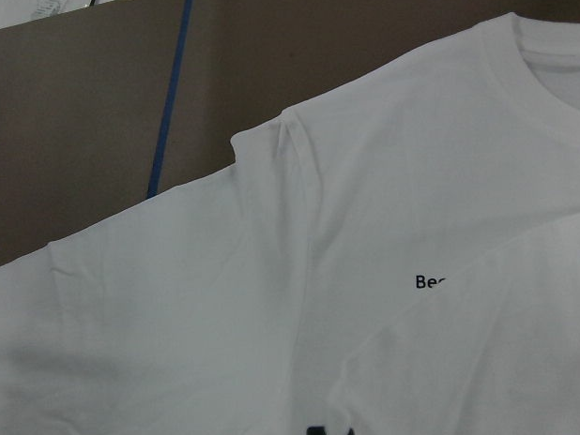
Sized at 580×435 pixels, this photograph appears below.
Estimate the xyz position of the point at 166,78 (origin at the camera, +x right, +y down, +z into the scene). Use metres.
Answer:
(-0.120, -0.136, 0.425)

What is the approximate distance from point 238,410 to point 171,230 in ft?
0.502

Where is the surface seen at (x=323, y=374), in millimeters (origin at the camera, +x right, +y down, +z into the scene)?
(22, 103, 285)

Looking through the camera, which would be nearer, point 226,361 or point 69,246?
point 226,361

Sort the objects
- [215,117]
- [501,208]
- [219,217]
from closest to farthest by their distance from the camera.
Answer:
[501,208] < [219,217] < [215,117]

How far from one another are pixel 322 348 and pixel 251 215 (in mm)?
116

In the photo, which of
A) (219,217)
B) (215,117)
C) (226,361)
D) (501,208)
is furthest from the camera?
(215,117)

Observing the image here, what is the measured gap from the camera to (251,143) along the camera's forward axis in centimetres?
36.3

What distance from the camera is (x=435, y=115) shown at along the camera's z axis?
1.036ft

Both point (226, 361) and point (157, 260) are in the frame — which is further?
point (157, 260)

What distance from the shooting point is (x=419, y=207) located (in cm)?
29.9

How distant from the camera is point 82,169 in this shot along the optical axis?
42.5 cm

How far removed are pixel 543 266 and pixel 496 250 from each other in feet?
0.091

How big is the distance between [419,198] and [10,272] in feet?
1.240

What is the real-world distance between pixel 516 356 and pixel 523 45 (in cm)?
21.6

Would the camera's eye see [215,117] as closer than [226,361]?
No

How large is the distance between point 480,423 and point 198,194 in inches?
10.24

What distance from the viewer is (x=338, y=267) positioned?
1.000ft

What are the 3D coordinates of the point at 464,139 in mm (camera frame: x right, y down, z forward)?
(122, -55, 303)

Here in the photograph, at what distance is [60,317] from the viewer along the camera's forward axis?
37.5cm

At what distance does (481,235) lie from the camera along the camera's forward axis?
279 millimetres

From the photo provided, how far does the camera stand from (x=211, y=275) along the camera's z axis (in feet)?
1.107

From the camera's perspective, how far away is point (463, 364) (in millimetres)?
254
